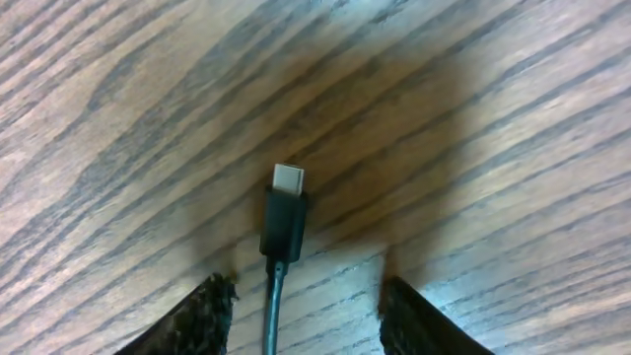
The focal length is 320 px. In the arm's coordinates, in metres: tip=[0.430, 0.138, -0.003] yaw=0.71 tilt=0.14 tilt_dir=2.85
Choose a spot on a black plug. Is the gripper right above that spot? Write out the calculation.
Black plug: at (286, 205)
Spot straight below the gripper: (312, 286)
Offset right in the image ≈ -0.007 m
Offset up in the image ≈ 0.029 m
Image right, in the arm's axes = (cos(yaw), sin(yaw)) = (cos(0.71), sin(0.71)) = (0.758, 0.652)
Image up, in the arm's axes = (-sin(yaw), cos(yaw)) = (-0.652, 0.758)
Move = offset right × image right + offset up × image up = -0.007 × (0.758, 0.652) + 0.029 × (-0.652, 0.758) = (-0.024, 0.017) m
New position = tip + move = (0.430, 0.138) + (-0.024, 0.017) = (0.406, 0.155) m
Distance to move = √((-0.024)² + 0.017²) = 0.029 m
Lined up (within 0.02 m)? 0.029 ≥ 0.02, so no
